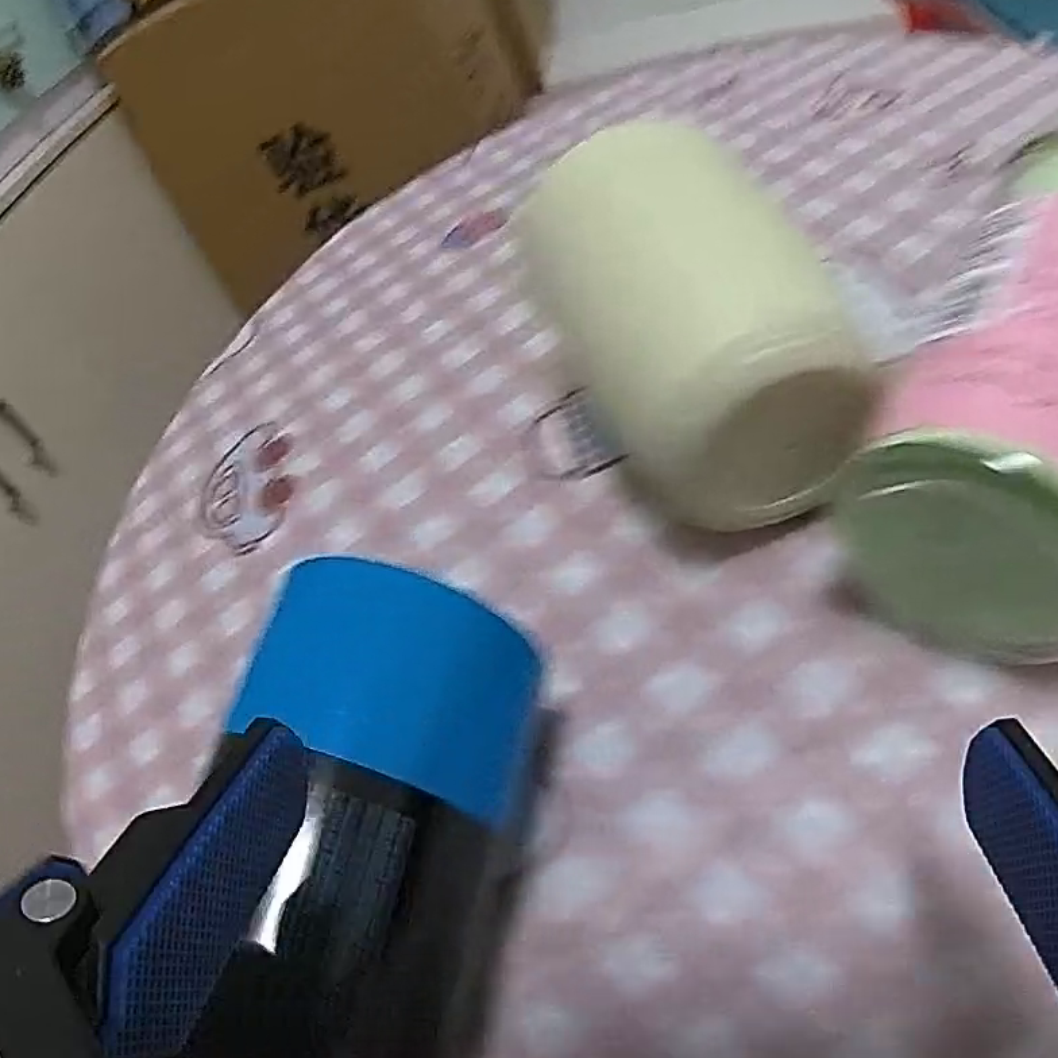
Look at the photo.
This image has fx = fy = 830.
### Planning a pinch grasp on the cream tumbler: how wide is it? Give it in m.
0.067m

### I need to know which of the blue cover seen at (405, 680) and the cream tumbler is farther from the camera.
the cream tumbler

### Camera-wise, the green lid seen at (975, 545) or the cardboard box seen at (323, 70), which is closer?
the green lid

